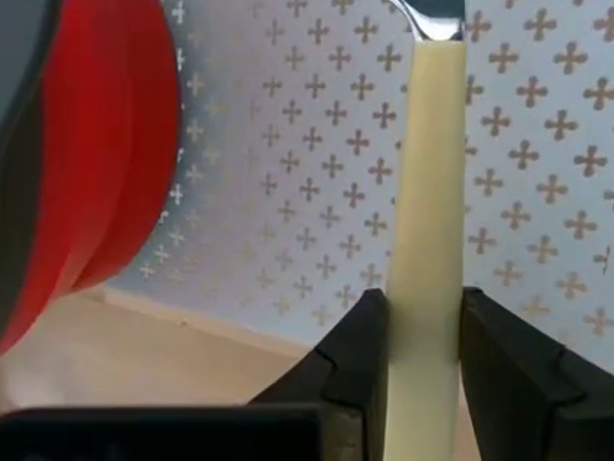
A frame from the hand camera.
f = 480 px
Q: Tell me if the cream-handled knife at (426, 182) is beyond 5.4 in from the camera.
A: No
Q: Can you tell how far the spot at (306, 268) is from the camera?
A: Approximately 6.1 in
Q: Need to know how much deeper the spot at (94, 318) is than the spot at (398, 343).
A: Approximately 13.8 in
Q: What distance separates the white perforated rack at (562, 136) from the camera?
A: Approximately 4.3 in
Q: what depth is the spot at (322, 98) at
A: Approximately 5.7 in
